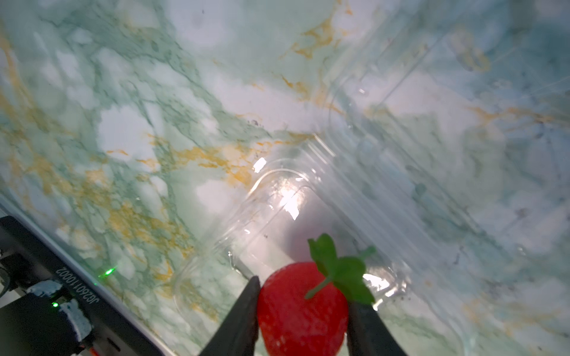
I want to know the distance between the gripper fingertips and the held strawberry at 302,310. A rough figure will do.
22 mm
